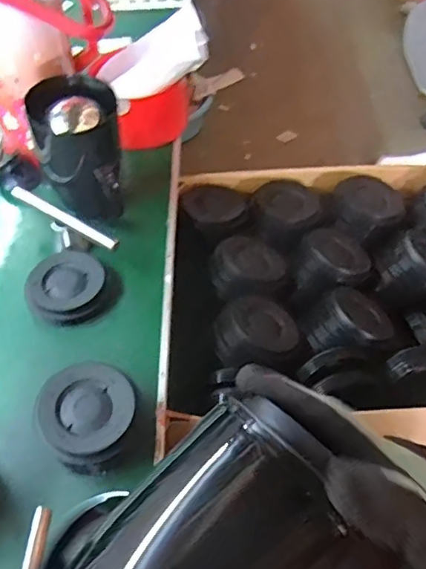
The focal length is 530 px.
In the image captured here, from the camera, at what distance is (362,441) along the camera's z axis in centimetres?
27.4

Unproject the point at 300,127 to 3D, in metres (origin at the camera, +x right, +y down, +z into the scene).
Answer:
(0.370, -0.665, 2.369)

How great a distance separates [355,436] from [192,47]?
792mm

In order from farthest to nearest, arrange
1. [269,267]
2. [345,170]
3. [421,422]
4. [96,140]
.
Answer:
[345,170] → [269,267] → [96,140] → [421,422]

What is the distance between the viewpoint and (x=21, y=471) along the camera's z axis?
23.55 inches

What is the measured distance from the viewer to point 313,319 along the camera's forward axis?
822 millimetres

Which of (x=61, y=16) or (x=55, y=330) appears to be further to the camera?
(x=61, y=16)

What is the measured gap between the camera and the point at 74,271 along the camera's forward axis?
0.778m

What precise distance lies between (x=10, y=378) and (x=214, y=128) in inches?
74.56

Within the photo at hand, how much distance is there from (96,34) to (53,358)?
0.517 m

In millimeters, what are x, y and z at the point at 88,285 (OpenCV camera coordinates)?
(-181, 2, 766)

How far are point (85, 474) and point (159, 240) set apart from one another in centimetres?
41.3

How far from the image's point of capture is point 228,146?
7.347 ft

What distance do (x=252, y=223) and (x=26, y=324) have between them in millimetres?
421

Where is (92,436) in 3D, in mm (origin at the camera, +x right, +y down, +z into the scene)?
(-135, 170, 577)

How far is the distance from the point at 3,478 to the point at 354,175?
0.771m

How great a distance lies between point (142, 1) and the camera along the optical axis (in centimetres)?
142.2

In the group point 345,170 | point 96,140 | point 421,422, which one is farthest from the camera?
point 345,170

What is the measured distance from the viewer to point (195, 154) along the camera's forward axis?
2.266 m

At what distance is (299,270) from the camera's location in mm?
895

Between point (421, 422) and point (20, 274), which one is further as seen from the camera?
point (20, 274)

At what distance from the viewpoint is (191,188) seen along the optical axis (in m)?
0.956

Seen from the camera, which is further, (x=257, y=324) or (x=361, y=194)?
(x=361, y=194)
